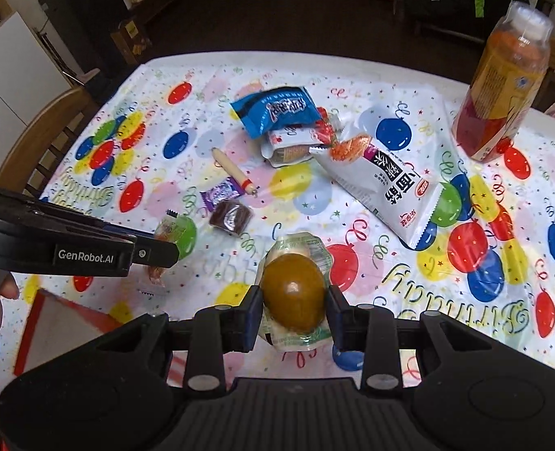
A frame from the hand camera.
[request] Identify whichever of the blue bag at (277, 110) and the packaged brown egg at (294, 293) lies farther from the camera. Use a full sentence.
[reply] Of the blue bag at (277, 110) and the packaged brown egg at (294, 293), the more distant from the viewpoint is the blue bag.
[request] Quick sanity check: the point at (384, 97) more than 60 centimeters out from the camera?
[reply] nope
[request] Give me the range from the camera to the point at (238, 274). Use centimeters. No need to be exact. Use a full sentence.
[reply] From the viewpoint of this photo, the point at (238, 274) is 29 centimeters away.
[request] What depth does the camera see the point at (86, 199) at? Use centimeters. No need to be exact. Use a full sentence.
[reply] Looking through the camera, the point at (86, 199) is about 38 centimeters away.
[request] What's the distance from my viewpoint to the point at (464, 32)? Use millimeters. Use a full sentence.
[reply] The distance between the lens and the point at (464, 32) is 1212 millimeters.
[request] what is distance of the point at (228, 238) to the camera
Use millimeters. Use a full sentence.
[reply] The estimated depth of the point at (228, 238) from the camera is 310 millimeters.
